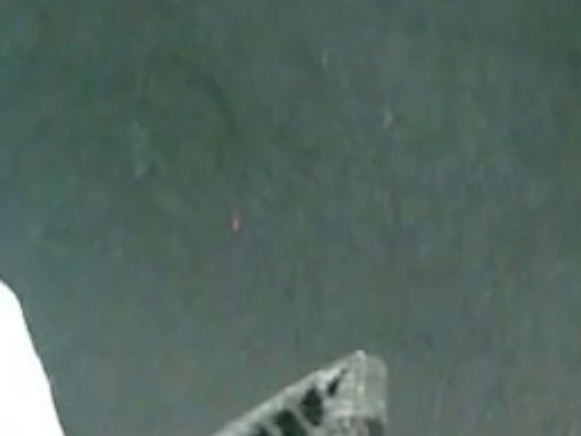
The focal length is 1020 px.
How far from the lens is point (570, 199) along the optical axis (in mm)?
263

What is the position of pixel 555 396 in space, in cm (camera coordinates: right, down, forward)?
(6.7, 4.6, 25.4)

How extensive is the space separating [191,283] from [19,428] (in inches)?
2.04

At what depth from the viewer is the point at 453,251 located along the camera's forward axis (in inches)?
10.32

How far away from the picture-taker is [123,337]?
263 mm

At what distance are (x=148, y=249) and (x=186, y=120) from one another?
3.5cm

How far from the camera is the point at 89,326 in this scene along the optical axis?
264 millimetres

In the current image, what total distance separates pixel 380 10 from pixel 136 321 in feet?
0.340

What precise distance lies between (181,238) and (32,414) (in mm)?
55

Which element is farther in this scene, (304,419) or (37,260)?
(37,260)

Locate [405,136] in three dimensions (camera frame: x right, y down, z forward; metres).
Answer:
(0.030, -0.022, 0.269)

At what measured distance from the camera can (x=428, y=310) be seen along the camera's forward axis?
260 millimetres

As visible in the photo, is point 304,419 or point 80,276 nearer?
point 304,419

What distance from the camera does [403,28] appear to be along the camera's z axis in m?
0.274

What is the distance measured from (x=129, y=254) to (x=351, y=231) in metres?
0.056

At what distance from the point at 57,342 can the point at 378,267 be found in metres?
0.081

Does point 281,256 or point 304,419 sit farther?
point 281,256

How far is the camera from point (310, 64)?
274 millimetres

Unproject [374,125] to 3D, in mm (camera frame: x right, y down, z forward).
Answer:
(22, -25, 270)

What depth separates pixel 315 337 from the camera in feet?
0.853

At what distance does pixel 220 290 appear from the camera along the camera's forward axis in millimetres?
264
